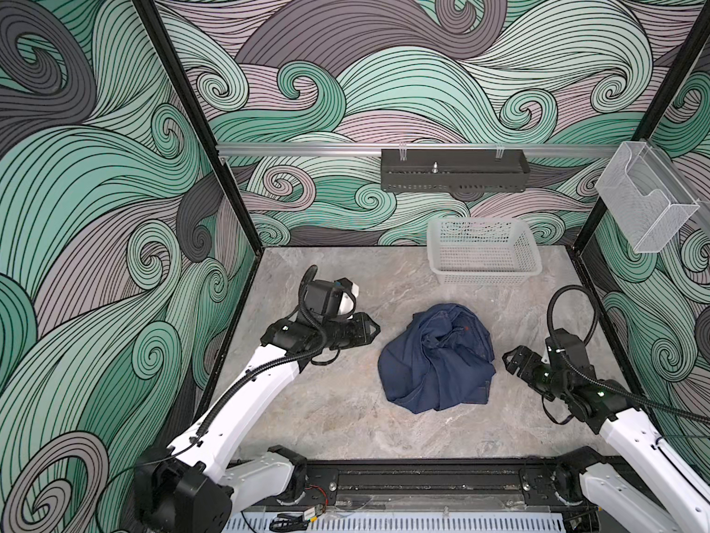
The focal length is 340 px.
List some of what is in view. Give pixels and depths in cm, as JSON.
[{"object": "white perforated plastic basket", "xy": [462, 250], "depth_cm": 123.9}]
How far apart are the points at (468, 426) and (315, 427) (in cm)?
38.1
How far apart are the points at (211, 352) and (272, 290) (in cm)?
25.4
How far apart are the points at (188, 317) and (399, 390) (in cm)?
58.8
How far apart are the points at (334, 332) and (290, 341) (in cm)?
11.8
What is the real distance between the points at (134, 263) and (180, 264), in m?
0.149
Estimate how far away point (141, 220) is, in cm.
73.0
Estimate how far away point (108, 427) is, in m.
0.646
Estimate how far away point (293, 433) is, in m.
0.824
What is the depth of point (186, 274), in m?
0.883
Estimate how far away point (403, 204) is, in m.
1.159
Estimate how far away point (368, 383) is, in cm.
91.3
